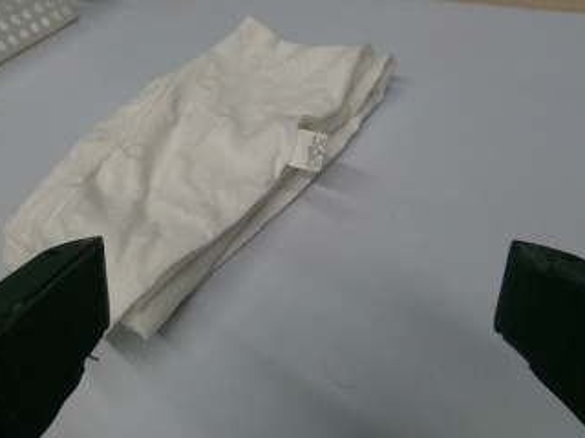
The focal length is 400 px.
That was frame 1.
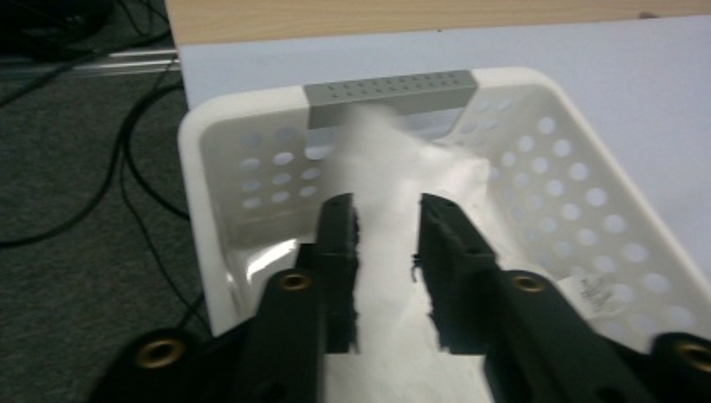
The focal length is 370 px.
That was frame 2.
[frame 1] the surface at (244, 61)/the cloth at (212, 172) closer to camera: cloth at (212, 172)
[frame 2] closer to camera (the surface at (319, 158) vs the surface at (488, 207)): surface at (319, 158)
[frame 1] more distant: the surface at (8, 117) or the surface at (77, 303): surface at (8, 117)
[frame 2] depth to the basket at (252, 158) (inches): 5.9
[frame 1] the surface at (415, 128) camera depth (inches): 9.8
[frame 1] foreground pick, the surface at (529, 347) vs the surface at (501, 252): surface at (529, 347)
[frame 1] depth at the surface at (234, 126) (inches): 9.7
